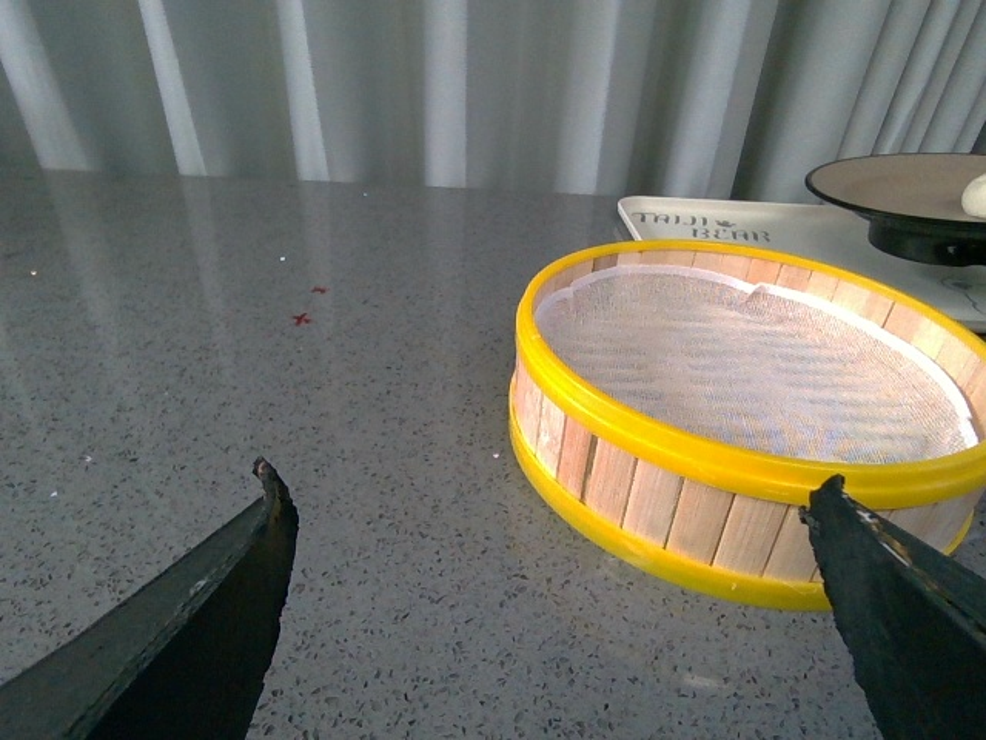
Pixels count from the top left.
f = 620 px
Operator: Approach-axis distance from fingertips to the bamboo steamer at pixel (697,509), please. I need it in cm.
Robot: 9.2 centimetres more.
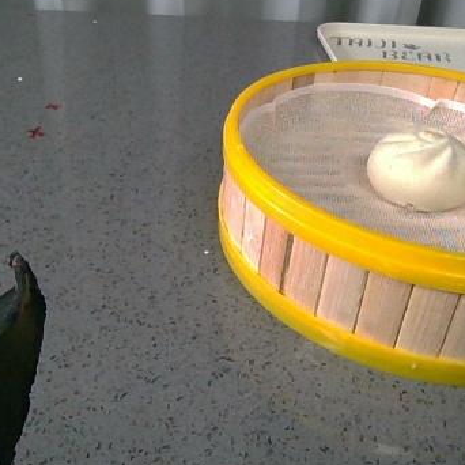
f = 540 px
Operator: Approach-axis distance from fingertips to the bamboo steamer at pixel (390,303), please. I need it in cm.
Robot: 9.0 centimetres more.
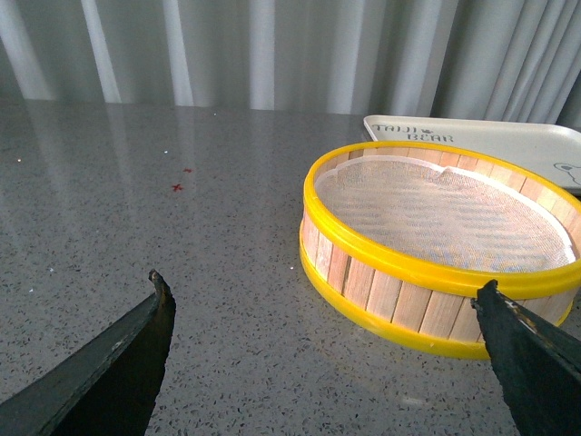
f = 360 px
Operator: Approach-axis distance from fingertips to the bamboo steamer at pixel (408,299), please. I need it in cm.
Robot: 9.3 centimetres more.
